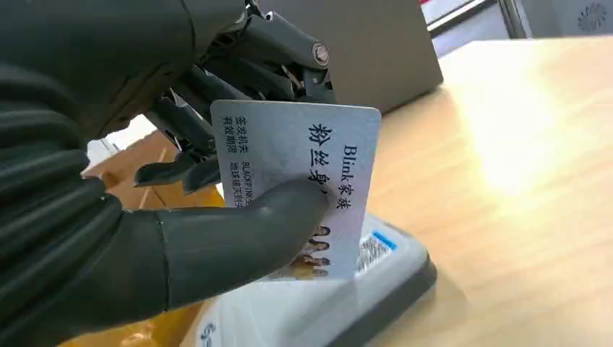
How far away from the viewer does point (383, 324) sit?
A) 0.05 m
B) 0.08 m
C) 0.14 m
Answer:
C
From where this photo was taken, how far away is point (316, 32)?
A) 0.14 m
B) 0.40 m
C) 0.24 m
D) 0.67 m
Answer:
B
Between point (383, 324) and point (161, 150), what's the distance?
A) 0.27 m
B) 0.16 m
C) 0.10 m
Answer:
A
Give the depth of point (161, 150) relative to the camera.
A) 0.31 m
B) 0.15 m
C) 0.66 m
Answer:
A
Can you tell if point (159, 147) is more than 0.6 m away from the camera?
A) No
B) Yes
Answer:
A
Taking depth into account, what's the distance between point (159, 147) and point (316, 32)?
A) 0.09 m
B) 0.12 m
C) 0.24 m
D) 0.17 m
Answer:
C
